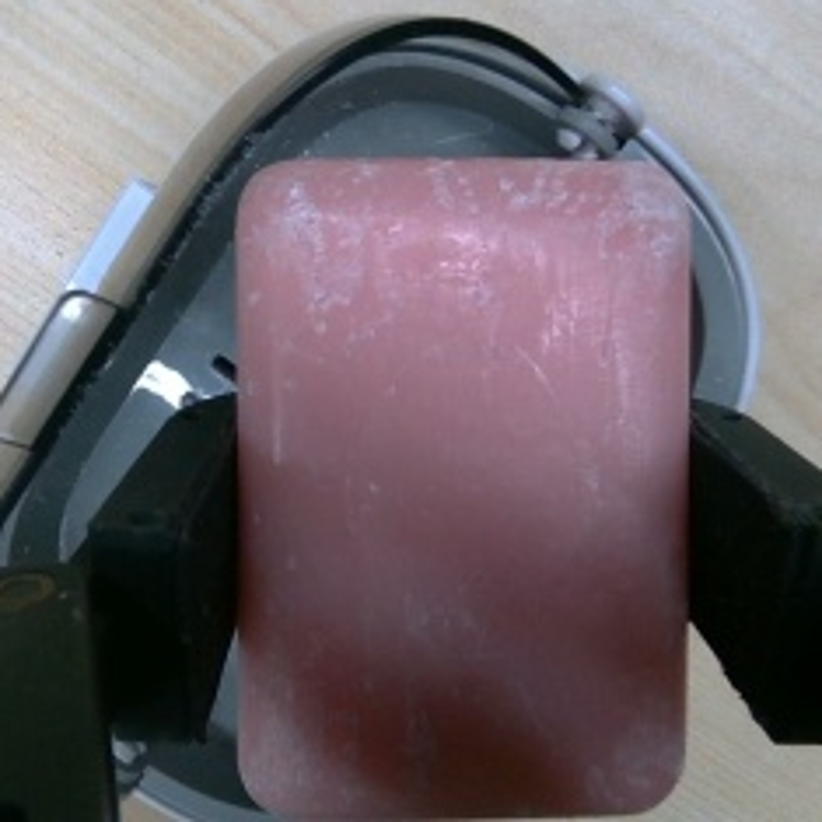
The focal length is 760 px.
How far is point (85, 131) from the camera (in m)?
0.142
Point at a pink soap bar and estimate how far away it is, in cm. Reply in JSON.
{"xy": [466, 288], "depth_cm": 8.0}
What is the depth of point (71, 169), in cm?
14.4
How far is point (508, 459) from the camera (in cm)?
8.1
